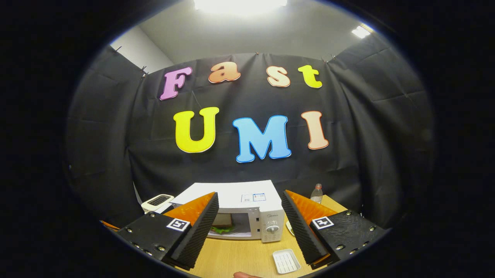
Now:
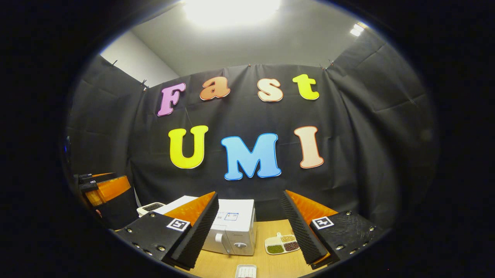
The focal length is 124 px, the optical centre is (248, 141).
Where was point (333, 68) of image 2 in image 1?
[334, 62]
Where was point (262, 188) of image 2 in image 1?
[274, 169]
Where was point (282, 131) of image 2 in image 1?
[291, 114]
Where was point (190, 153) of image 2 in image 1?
[199, 136]
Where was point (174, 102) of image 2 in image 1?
[179, 85]
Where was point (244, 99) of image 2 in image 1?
[254, 83]
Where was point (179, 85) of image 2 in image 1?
[184, 69]
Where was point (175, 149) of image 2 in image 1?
[182, 132]
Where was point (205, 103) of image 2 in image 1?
[215, 86]
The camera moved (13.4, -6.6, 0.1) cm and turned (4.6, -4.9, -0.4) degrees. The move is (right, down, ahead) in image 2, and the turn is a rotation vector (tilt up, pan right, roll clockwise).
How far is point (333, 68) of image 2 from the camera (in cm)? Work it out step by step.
Match in image 1: (334, 62)
Lens distortion: too large to triangulate
Depth: about 68.8 cm
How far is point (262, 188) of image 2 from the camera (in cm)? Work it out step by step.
Match in image 1: (274, 169)
Lens distortion: too large to triangulate
Depth: about 69.5 cm
